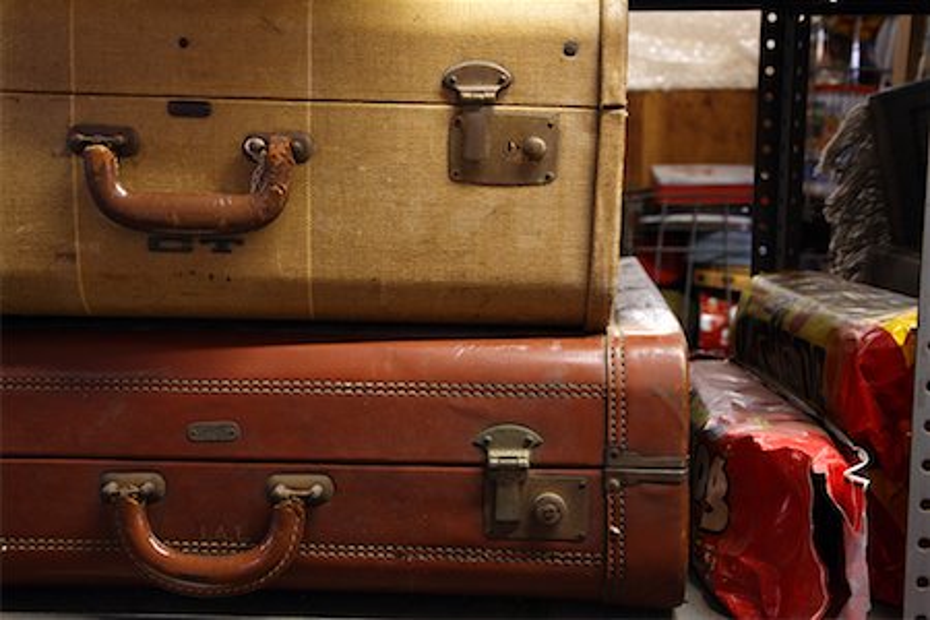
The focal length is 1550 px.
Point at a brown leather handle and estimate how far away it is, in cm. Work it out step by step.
Position in the image: (205, 565)
Endpoints: (120, 542), (298, 550)
Size in pixels = √((298 - 120)² + (550 - 542)²) = 178 px
Real size ≈ 10.8 cm
Distance from the camera = focal length × real size / size in pixels = 1550 × 10.8 / 178 = 94.0 cm
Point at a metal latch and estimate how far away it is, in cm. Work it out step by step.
Position in the image: (497, 133)
Endpoints: (451, 67), (532, 184)
Size in pixels = √((532 - 451)² + (184 - 67)²) = 142 px
Real size ≈ 8.7 cm
Distance from the camera = focal length × real size / size in pixels = 1550 × 8.7 / 142 = 95.0 cm
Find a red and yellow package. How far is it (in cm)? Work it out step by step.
Position in the image: (846, 381)
Endpoints: (800, 273), (900, 600)
Size in pixels = √((900 - 800)² + (600 - 273)²) = 342 px
Real size ≈ 22.4 cm
Distance from the camera = focal length × real size / size in pixels = 1550 × 22.4 / 342 = 101.5 cm
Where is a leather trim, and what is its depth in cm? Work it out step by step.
Position in the image: (614, 451)
Endpoints: (612, 598), (616, 329)
Size in pixels = √((616 - 612)² + (598 - 329)²) = 269 px
Real size ≈ 16.5 cm
Distance from the camera = focal length × real size / size in pixels = 1550 × 16.5 / 269 = 95.1 cm
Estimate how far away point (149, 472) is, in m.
0.96
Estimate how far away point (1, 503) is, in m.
0.97
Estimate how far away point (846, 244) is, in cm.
132.1
